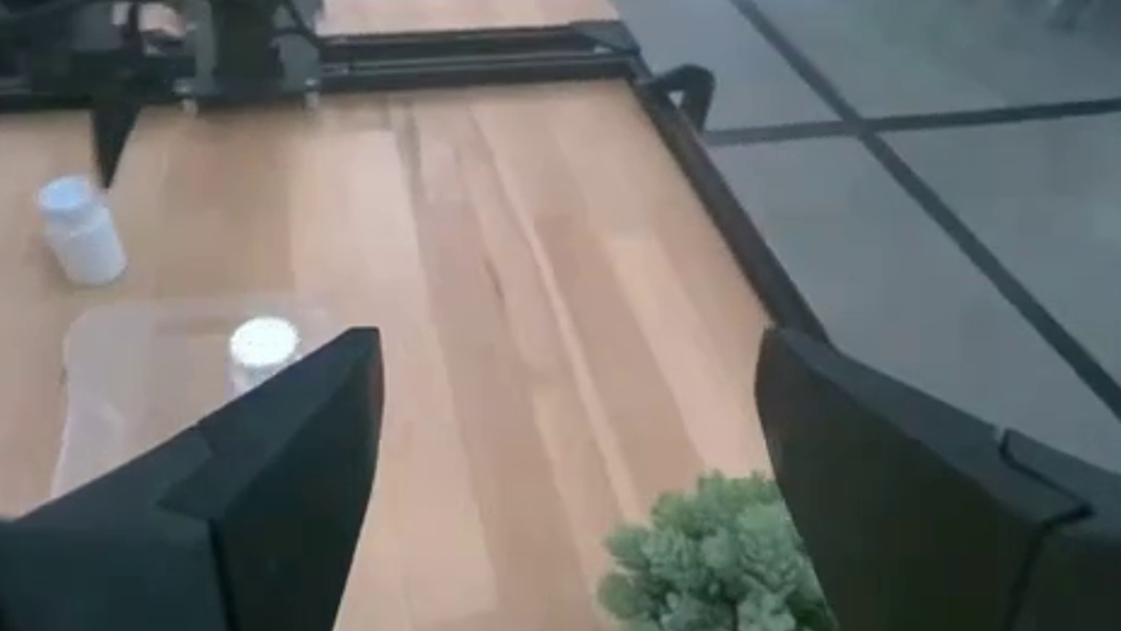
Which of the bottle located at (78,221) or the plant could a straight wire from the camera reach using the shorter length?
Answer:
the plant
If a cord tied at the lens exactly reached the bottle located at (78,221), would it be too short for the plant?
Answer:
no
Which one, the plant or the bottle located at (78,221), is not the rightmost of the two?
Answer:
the bottle
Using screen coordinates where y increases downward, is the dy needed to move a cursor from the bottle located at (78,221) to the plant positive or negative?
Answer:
positive
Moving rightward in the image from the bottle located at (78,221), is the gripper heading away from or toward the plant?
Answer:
toward
